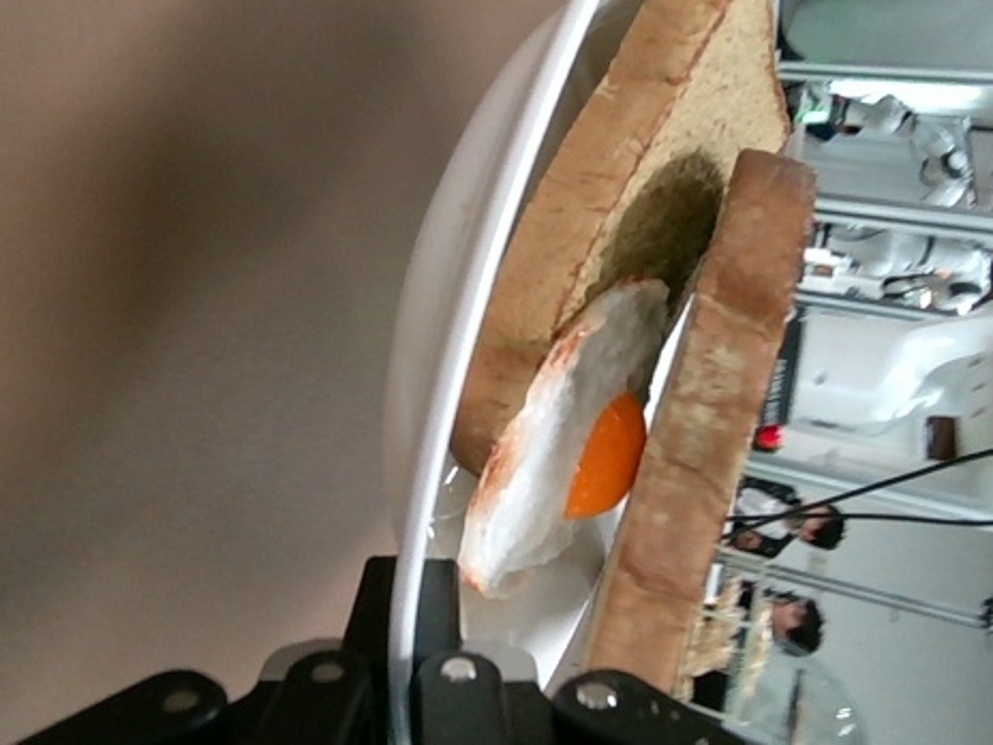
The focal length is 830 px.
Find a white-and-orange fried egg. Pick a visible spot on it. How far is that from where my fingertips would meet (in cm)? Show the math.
Where the fingertips would meet: at (410, 605), depth ≈ 16.4 cm
White-and-orange fried egg: at (563, 467), depth ≈ 17.9 cm
Ahead = object depth − fingertip depth = 17.9 − 16.4 = 1.5 cm
Right of the fingertips ≈ 3.2 cm
Down from the fingertips ≈ -2.4 cm
Distance = √(ahead² + right² + down²) = √(1.5² + 3.2² + (-2.4)²) = 4.3 cm
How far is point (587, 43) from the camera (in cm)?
17.1
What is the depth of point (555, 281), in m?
0.151
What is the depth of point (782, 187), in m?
0.185
